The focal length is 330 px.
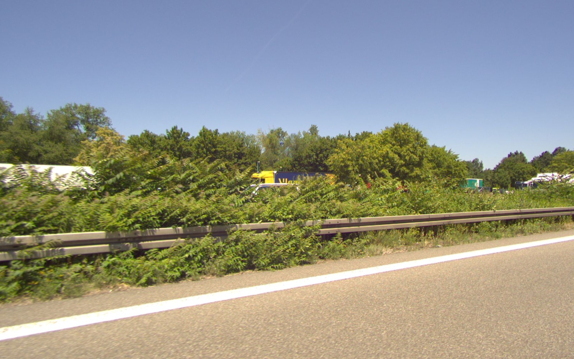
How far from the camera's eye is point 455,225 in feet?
32.0

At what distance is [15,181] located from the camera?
557cm

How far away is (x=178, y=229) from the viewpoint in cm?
544

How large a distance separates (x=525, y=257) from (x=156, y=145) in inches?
2224

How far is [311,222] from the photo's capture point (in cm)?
680

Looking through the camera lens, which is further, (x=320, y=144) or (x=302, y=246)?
(x=320, y=144)

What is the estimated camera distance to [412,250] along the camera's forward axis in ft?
24.0

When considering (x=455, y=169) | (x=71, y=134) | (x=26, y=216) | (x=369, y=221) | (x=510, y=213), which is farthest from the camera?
(x=71, y=134)

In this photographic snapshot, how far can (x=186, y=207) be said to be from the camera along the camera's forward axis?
5.63m

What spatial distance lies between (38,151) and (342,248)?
243ft

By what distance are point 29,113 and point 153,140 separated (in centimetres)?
2863

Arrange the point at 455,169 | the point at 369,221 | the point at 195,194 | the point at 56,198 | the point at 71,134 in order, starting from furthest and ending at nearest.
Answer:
the point at 71,134, the point at 455,169, the point at 369,221, the point at 195,194, the point at 56,198

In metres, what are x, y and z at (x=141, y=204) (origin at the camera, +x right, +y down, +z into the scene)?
(-2.39, 0.39, 5.44)

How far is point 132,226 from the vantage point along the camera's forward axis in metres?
5.04

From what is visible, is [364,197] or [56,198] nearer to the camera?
[56,198]

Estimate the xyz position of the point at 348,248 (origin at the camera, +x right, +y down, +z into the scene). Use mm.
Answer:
(1249, 1354, 6787)

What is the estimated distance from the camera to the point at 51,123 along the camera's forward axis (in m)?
63.0

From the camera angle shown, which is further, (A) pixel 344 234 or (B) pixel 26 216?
(A) pixel 344 234

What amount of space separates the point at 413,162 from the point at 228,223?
43485 millimetres

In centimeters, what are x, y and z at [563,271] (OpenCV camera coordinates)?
(476, 152, 580)

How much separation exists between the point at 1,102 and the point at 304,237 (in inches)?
3604

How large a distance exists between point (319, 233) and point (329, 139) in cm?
7261

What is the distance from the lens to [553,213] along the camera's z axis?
1358 centimetres
